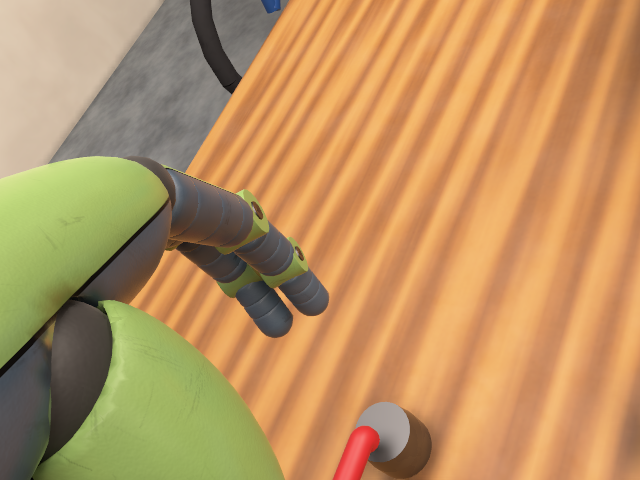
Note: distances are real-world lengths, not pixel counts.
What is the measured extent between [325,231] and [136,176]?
1.497 feet

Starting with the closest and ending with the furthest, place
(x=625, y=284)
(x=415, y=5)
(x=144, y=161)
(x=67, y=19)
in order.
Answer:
(x=144, y=161) → (x=625, y=284) → (x=415, y=5) → (x=67, y=19)

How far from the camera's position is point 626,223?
0.42m

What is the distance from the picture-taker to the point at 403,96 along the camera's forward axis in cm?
61.8

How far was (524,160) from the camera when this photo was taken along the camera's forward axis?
1.622 ft

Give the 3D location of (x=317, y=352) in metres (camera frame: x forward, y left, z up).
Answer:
(0.493, 0.002, -0.095)

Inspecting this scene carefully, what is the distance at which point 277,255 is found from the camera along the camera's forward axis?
0.20 metres

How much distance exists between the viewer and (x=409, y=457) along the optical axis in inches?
15.00

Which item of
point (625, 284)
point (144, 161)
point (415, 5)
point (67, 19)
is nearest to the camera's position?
point (144, 161)

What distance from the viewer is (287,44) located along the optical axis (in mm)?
799

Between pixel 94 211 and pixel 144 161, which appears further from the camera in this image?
pixel 144 161

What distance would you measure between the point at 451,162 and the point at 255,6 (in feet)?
7.97

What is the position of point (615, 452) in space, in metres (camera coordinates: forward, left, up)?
(0.346, -0.175, -0.126)

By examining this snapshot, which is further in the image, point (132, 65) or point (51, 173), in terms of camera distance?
point (132, 65)

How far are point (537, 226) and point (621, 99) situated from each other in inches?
5.24

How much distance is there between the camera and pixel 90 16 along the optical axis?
9.838 ft

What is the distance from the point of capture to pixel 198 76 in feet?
8.55

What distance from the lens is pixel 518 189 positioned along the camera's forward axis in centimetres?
48.2

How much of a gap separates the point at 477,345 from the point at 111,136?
259.4 centimetres

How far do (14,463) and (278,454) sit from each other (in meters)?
0.42

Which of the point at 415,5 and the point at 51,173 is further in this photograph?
the point at 415,5

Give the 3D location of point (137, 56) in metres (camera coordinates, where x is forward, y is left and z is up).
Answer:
(3.082, 0.963, 0.969)

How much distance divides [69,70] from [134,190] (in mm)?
3204
